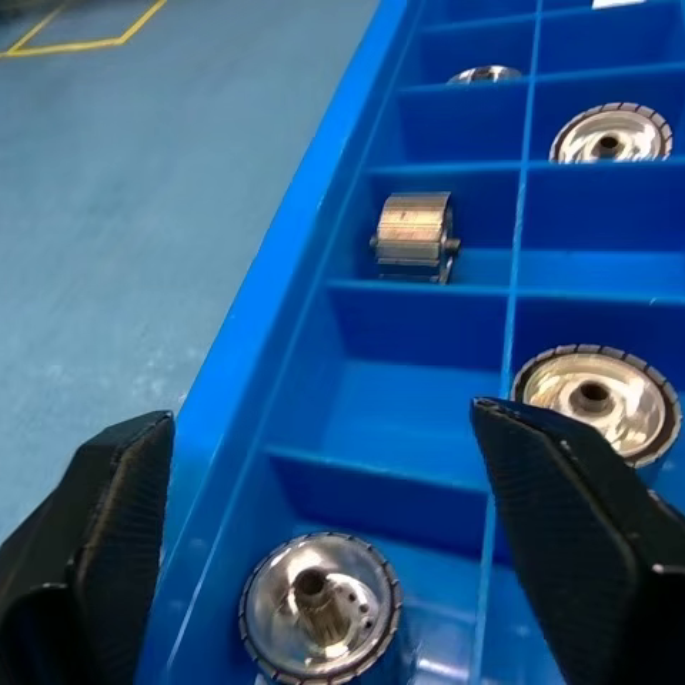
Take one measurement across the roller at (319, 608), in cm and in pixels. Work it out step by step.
Physical size ≈ 3.6 cm
Opposite edges: (239, 608), (400, 608)
Size in pixels = 400 − 239 = 161 px
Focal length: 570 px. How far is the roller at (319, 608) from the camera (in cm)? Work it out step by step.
Depth = focal length × physical size ÷ size in pixels = 570 × 3.6 ÷ 161 = 12.7 cm
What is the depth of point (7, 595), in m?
0.062
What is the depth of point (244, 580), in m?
0.140
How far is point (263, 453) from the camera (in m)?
0.148
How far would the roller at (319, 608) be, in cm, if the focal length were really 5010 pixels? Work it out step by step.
Depth = focal length × physical size ÷ size in pixels = 5010 × 3.6 ÷ 161 = 112.0 cm
